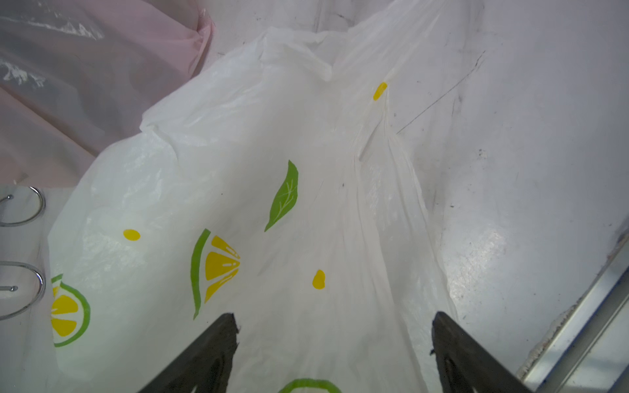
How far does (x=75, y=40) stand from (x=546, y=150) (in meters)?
0.347

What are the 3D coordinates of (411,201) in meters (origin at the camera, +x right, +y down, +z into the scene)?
(0.070, 0.003, 0.176)

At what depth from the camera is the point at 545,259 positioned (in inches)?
6.02

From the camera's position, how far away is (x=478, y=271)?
0.533ft

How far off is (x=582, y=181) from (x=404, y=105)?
131mm

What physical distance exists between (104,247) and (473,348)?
0.693ft

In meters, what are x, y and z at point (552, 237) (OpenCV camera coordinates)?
(0.158, 0.027, 0.153)

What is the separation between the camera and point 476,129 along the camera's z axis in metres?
0.169

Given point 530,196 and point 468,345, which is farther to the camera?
point 530,196

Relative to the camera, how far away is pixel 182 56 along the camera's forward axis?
217mm

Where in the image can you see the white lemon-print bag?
(305, 211)

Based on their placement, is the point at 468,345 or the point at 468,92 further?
the point at 468,92

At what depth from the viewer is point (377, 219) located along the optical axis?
0.180 m

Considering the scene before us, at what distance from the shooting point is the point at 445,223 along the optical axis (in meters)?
0.169

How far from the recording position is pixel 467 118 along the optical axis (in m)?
0.171

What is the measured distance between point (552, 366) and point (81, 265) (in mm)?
321

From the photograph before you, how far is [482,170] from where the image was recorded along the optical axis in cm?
16.6

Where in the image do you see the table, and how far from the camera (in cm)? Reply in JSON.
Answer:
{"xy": [510, 171], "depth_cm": 16.2}

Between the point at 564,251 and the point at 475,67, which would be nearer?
the point at 564,251
